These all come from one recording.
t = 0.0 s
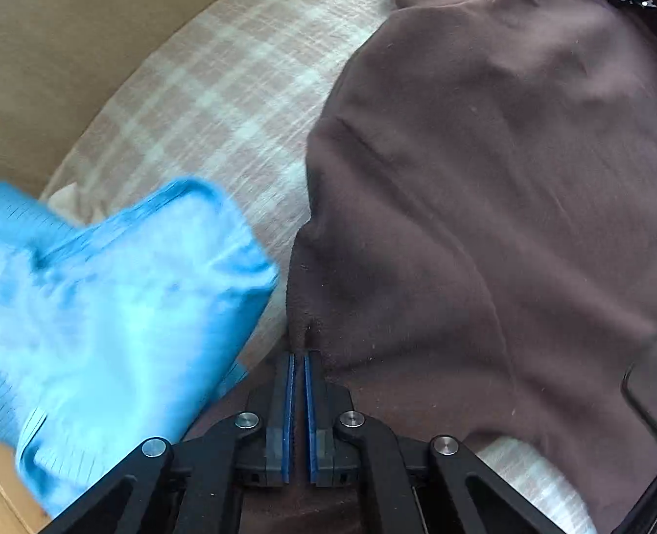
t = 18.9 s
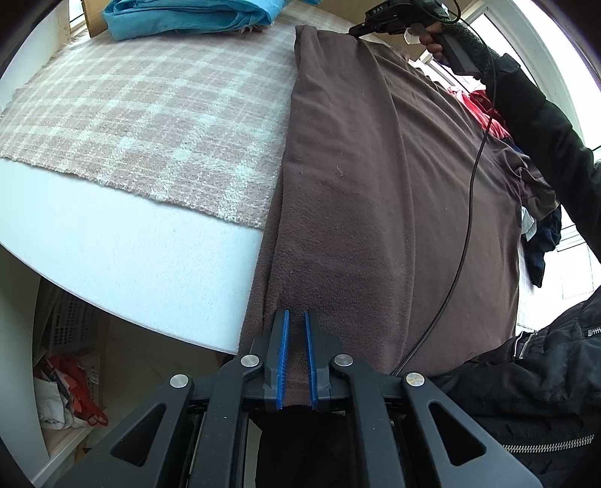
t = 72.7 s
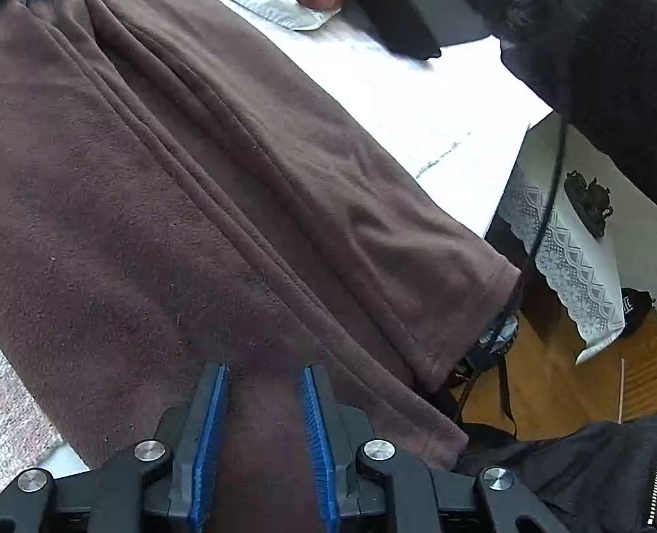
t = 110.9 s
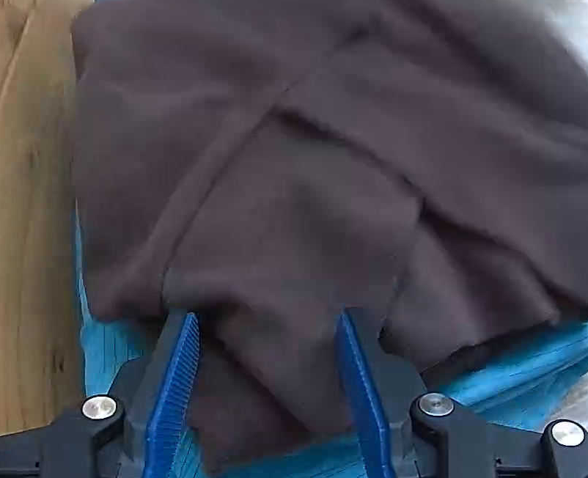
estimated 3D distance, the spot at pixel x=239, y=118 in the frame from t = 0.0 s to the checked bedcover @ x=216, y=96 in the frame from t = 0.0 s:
2.1 centimetres
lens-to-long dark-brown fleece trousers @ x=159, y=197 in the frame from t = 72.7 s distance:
13.0 centimetres
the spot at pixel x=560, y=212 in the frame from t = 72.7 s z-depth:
104.4 centimetres
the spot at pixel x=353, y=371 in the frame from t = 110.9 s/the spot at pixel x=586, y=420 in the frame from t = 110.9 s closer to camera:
the spot at pixel x=353, y=371 in the frame from t = 110.9 s
